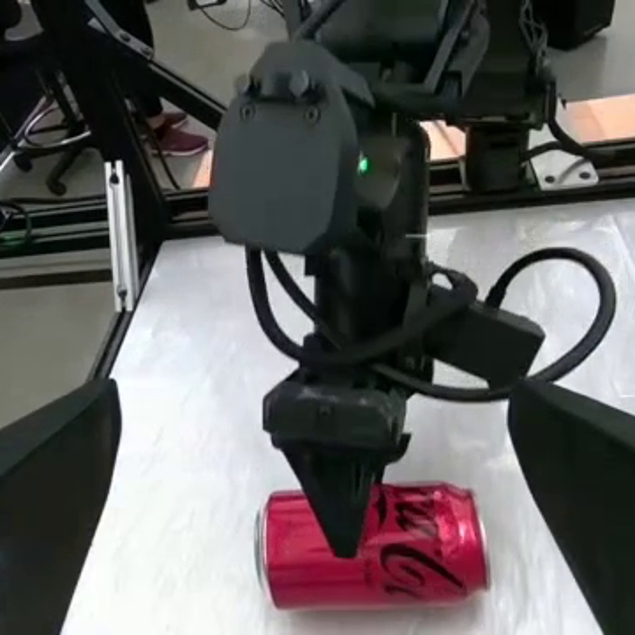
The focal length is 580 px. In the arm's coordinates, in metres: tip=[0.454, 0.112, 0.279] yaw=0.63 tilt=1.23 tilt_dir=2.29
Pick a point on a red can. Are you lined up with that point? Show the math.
Red can: at (373, 551)
Where the gripper would land if it went straight down: below the picture
Offset right in the picture: about -0.003 m
Offset up in the picture: about 0.081 m
Picture right, in the arm's axes = (cos(yaw), sin(yaw)) = (cos(0.63), sin(0.63)) = (0.808, 0.589)
Picture up, in the arm's axes = (-sin(yaw), cos(yaw)) = (-0.589, 0.808)
Move = offset right * picture right + offset up * picture up = -0.003 * (0.808, 0.589) + 0.081 * (-0.589, 0.808) = (-0.050, 0.064) m
New position = tip + move = (0.454, 0.112) + (-0.050, 0.064) = (0.404, 0.176) m
Distance to move = sqrt((-0.050)^2 + 0.064^2) = 0.081 m
Lined up (within 0.02 m)? 0.081 >= 0.02, so no
